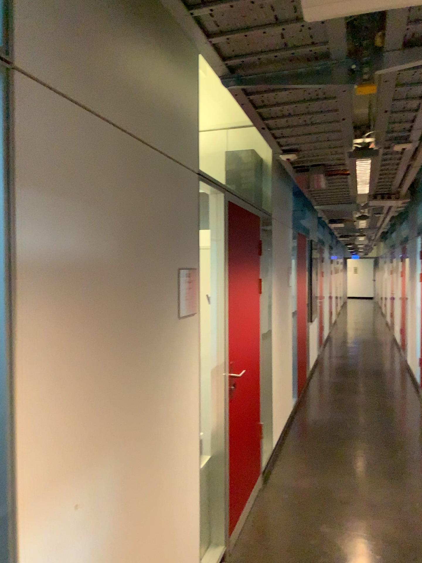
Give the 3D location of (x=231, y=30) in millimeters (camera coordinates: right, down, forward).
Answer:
(55, -647, 1238)

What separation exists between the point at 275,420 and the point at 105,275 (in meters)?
3.51

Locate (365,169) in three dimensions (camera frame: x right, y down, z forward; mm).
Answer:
(970, -664, 2934)

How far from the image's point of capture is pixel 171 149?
1988 millimetres

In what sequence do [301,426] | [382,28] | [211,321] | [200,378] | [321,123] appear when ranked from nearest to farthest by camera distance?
[382,28], [321,123], [200,378], [211,321], [301,426]

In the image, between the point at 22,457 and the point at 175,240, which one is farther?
the point at 175,240

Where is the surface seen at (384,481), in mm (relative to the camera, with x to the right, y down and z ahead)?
(1378, 1628, 3695)

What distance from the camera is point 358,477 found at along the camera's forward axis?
378 centimetres

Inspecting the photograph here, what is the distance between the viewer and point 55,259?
47.0 inches

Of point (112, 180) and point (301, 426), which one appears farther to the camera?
point (301, 426)

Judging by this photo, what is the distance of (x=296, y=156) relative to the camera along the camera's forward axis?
256 cm

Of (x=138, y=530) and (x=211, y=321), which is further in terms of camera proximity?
(x=211, y=321)

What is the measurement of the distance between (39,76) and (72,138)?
0.59ft

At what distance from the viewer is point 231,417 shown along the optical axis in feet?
10.1

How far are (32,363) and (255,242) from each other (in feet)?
8.31

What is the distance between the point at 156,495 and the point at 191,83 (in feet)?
5.92

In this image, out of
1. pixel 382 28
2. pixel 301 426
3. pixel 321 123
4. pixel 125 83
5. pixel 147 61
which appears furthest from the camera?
pixel 301 426

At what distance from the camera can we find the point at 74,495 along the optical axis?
50.3 inches

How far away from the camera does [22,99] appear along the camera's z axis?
1068mm

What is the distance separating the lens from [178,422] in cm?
207

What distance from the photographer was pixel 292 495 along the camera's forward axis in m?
3.49

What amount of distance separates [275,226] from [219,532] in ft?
8.95

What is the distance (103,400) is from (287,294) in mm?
3713
